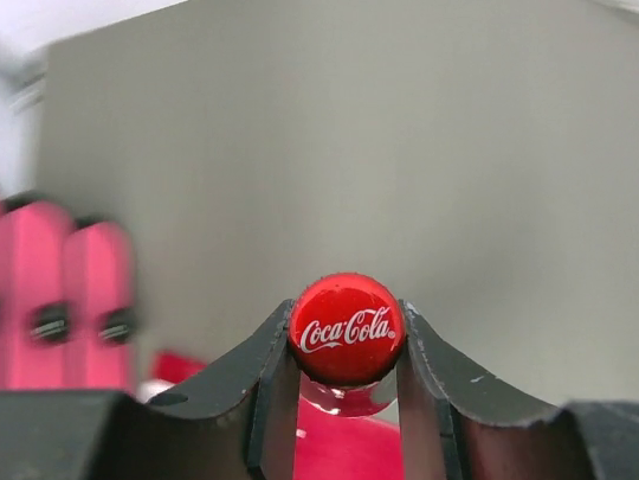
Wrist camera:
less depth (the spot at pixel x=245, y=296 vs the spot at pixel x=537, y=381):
The spot at pixel x=537, y=381
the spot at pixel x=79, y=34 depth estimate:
0.526 m
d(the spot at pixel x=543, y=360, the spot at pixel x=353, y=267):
0.151 m
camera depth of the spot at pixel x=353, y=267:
0.361 m
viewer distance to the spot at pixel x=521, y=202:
0.329 m
